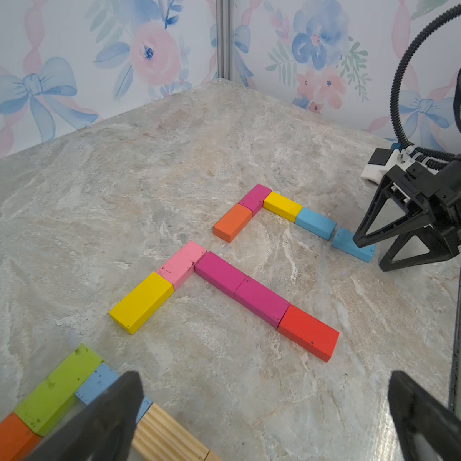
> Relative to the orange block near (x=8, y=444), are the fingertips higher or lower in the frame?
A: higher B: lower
A
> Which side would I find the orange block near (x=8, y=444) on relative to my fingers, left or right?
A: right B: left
B
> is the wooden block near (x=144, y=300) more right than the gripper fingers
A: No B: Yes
A
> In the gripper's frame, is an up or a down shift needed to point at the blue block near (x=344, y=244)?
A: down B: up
A
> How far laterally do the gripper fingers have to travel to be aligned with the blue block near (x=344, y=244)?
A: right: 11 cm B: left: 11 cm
A
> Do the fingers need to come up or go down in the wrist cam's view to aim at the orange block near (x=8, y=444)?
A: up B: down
B
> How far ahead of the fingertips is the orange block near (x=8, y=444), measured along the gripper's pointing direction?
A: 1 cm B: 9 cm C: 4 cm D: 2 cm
C
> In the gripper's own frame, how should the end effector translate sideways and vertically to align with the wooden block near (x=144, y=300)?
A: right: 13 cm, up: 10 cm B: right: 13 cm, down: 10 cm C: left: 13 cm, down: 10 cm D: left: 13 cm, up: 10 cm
C
